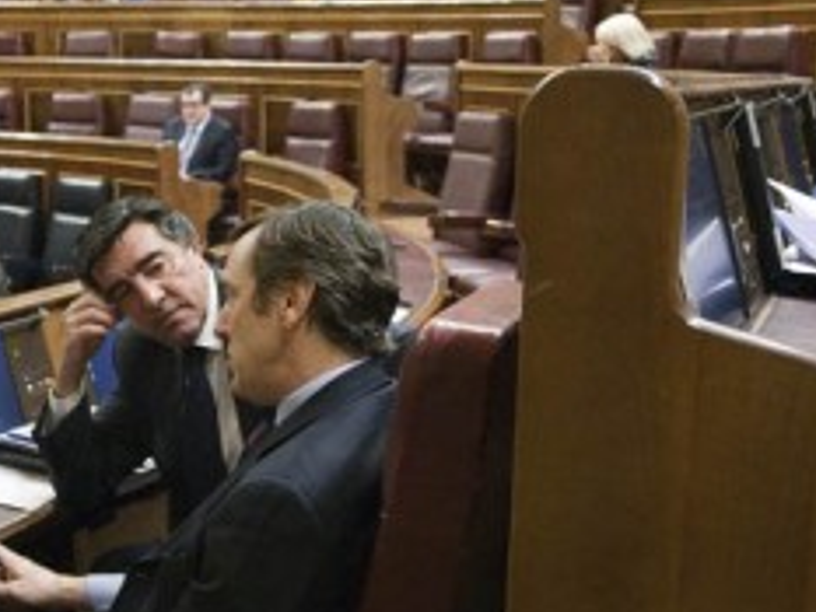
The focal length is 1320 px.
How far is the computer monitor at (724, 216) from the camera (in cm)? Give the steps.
Endpoints: (715, 110), (727, 326)
True size ≈ 17.8 cm
Apparent size = sqrt((727 - 715)^2 + (326 - 110)^2) = 216 px
Depth = focal length * true size / apparent size = 1320 * 17.8 / 216 = 108.8 cm
